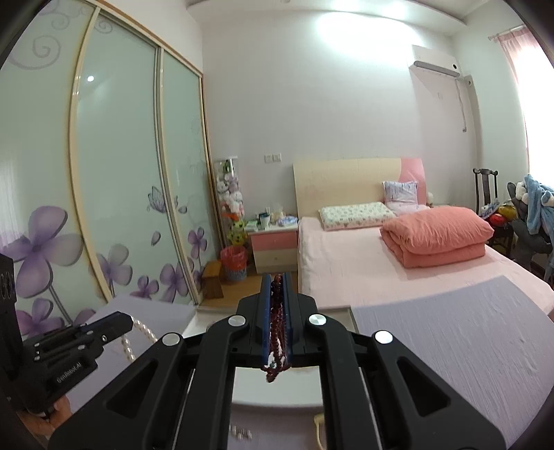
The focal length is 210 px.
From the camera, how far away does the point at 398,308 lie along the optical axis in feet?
1.234

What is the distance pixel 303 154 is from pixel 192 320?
79.79 inches

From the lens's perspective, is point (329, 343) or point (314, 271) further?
point (314, 271)

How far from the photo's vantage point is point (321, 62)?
1824 millimetres

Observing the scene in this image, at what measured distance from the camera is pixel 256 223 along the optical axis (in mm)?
2148

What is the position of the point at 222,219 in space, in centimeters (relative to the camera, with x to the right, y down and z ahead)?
(-58.6, -5.1, 227.1)

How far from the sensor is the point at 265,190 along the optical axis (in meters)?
2.273

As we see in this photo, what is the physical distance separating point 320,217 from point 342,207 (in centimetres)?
24.3

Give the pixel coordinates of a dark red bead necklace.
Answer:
[276,322]

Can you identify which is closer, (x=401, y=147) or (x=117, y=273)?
(x=117, y=273)

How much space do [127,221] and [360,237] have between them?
5.284ft

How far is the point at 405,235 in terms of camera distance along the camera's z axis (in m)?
1.055

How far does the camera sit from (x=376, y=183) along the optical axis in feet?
6.719

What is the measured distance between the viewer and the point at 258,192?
2.285 metres

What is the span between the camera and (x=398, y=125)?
6.309 feet

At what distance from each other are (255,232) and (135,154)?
4.177ft

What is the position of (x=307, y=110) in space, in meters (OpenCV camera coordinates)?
(0.327, -1.203, 2.006)

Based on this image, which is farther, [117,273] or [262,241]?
[262,241]
